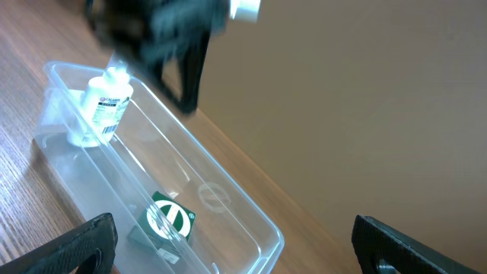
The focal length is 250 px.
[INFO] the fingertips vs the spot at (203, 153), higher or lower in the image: Lower.
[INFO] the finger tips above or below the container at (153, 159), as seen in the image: Below.
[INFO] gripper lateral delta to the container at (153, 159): Left by 14 cm.
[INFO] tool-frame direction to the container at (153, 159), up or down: Down.
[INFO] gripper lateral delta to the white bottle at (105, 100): Left by 17 cm.
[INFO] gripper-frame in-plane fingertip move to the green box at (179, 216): Left by 8 cm, down by 15 cm.
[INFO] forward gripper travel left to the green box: 16 cm.
